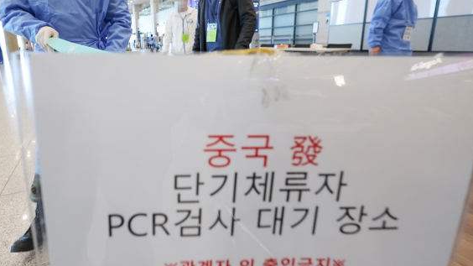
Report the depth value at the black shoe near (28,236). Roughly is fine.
That's 60 in.
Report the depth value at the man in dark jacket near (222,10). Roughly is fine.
That's 94 in.
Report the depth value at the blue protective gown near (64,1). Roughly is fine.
That's 57 in.
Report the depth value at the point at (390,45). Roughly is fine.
That's 110 in.
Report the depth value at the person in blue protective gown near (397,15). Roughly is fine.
That's 108 in.
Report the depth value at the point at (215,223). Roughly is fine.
That's 37 in.
